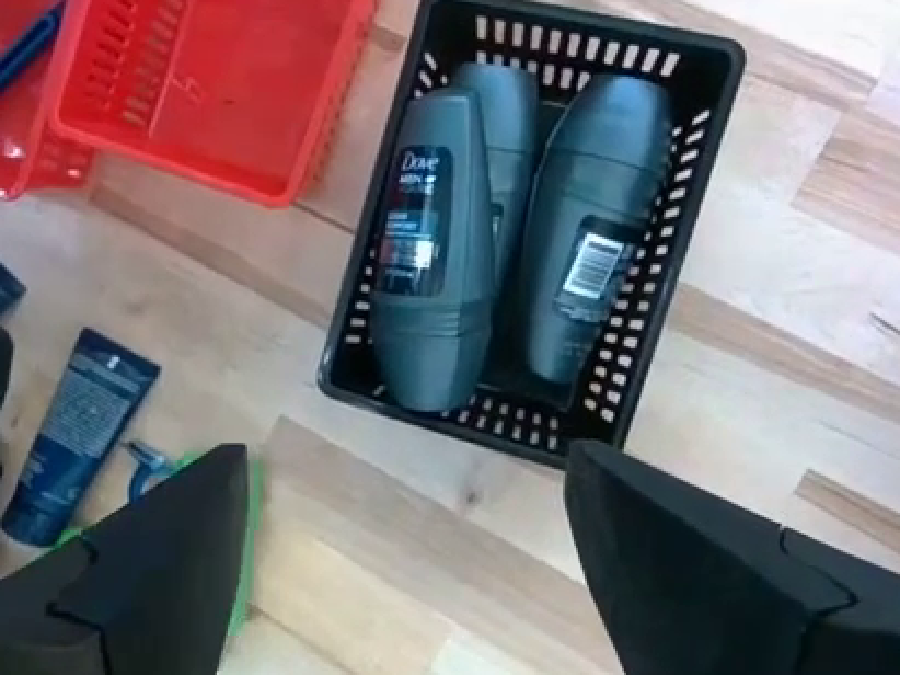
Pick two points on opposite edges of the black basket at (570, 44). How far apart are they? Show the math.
True span ≈ 11.0 cm
Edges: (373, 177), (679, 264)
Span in pixels = sqrt((679 - 373)^2 + (264 - 177)^2) = 318 px
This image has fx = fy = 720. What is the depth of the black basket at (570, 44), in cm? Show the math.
Depth = focal length * true span / span in pixels = 720 * 11.0 / 318 = 24.9 cm
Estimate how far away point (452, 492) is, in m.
0.315
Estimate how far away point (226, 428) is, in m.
0.338
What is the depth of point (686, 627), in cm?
8.3
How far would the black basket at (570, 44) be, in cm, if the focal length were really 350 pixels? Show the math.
Depth = focal length * true span / span in pixels = 350 * 11.0 / 318 = 12.1 cm
